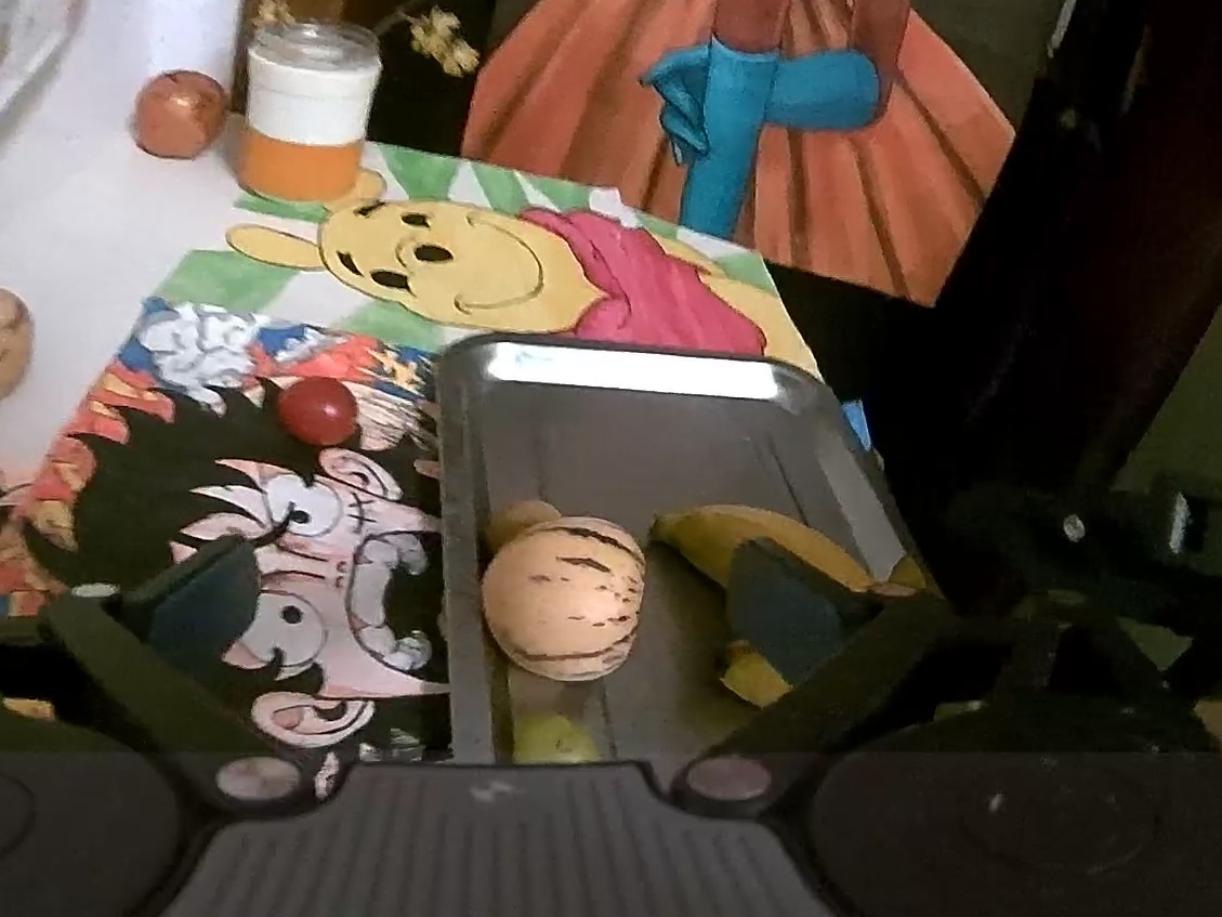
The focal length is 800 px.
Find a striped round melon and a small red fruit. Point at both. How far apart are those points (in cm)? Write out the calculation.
Striped round melon: at (563, 598), depth ~ 22.7 cm
Small red fruit: at (319, 410), depth ~ 31.4 cm
Offset in the image plane ~ 10.2 cm
Depth offset = 31.4 - 22.7 = 8.7 cm
Distance = sqrt(offset in the image plane**2 + depth offset**2) = sqrt(10.2**2 + 8.7**2) = 13.4 cm
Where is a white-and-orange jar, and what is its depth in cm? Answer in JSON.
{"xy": [311, 127], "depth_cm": 47.1}
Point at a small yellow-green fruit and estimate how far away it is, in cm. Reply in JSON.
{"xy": [557, 741], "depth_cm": 20.9}
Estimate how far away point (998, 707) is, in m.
0.061
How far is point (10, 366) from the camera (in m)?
0.276
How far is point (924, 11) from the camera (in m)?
0.696
